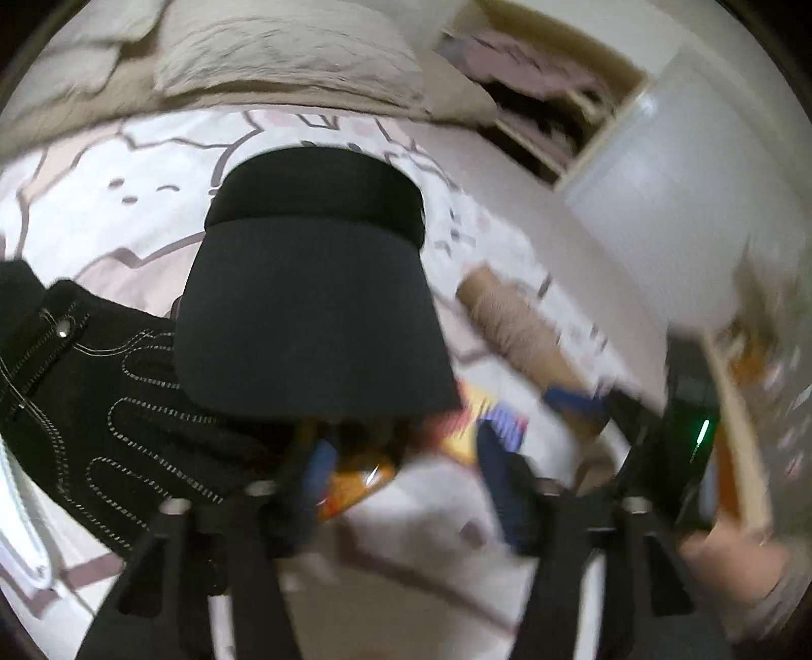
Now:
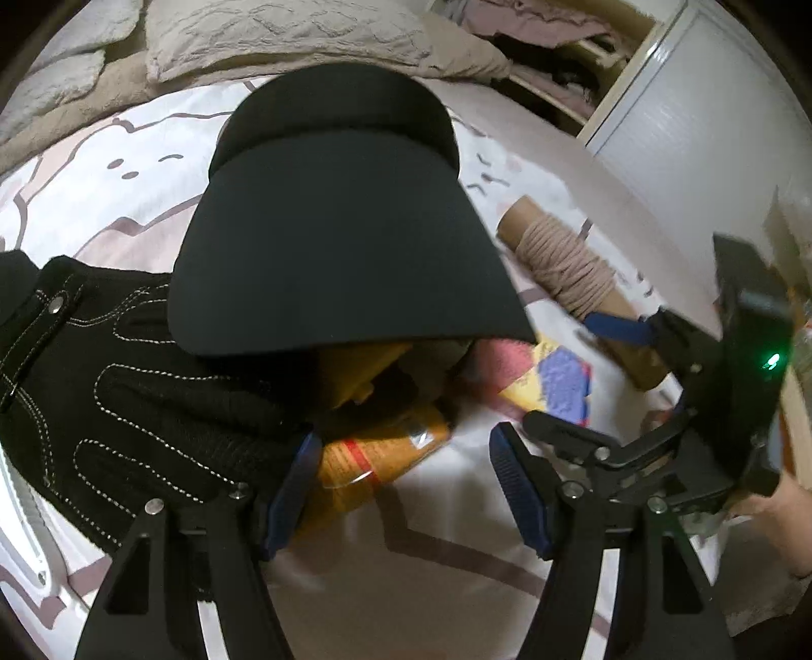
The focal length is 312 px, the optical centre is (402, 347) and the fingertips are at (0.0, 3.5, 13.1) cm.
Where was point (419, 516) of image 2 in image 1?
[368, 540]
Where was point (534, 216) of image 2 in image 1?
[490, 284]
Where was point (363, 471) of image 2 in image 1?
[322, 499]
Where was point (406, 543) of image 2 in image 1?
[357, 561]
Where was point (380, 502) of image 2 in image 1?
[335, 527]
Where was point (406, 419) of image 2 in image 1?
[359, 459]
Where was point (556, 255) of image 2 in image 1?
[507, 319]
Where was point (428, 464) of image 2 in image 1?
[377, 497]
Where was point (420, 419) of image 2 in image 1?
[371, 459]
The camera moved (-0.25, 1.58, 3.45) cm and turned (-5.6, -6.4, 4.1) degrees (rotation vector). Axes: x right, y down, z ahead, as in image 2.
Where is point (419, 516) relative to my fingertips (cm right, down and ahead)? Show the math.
Same point in image 1: (368, 540)
Lens distortion: too large to triangulate
Depth by eye ≈ 13.6 cm
Right of the camera ≈ 0.8 cm
Down from the camera ≈ 8.3 cm
Offset = (right, down, depth) - fingertips = (0.8, 8.3, 13.6) - (0.0, 3.5, 13.1) = (0.8, 4.8, 0.5) cm
Between the fingers? no
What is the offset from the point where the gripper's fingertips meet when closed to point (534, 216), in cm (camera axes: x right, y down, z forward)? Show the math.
Same point in image 1: (490, 284)
Lens distortion: too large to triangulate
Depth by eye ≈ 23.0 cm
Right of the camera ≈ 11.1 cm
Down from the camera ≈ -11.1 cm
Offset = (right, down, depth) - fingertips = (11.1, -11.1, 23.0) - (0.0, 3.5, 13.1) = (11.1, -14.6, 9.9) cm
Between the fingers? no
